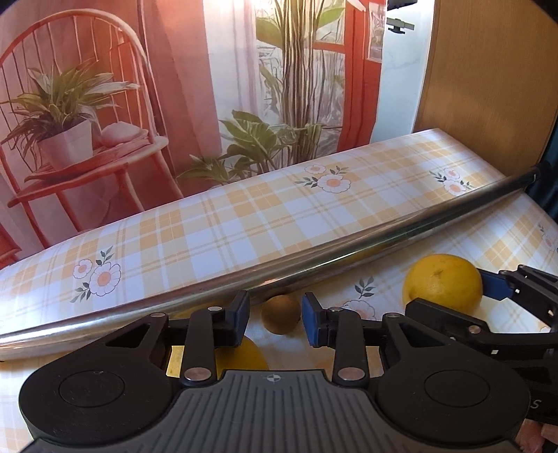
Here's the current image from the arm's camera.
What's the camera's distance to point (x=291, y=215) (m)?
0.267

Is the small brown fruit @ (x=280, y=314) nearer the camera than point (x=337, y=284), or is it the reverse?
small brown fruit @ (x=280, y=314)

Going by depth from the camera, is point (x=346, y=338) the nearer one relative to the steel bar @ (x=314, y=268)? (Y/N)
Y

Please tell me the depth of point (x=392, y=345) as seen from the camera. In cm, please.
7.6

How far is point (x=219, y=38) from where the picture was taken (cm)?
37.1

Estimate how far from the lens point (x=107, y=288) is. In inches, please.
8.2

